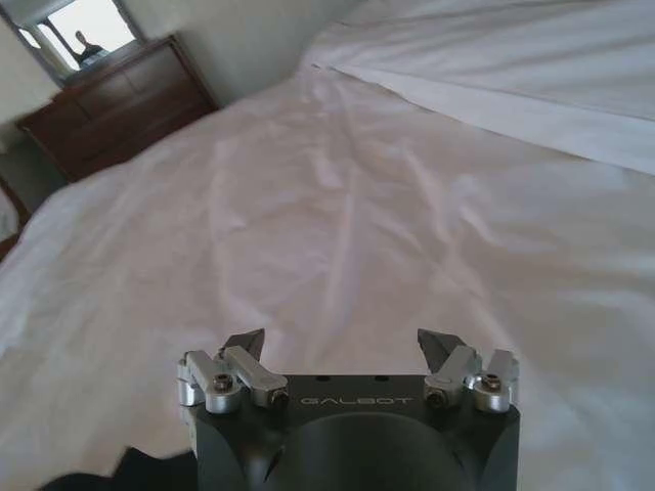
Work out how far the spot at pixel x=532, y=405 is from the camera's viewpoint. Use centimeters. 25.1 centimeters.
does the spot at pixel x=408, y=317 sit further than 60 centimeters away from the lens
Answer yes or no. No.
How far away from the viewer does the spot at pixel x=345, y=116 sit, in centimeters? 80.2 centimeters.
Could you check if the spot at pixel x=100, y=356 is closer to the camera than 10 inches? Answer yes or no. No.
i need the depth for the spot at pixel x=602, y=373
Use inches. 9.8 inches.
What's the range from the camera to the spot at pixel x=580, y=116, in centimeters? 39.5 centimeters.
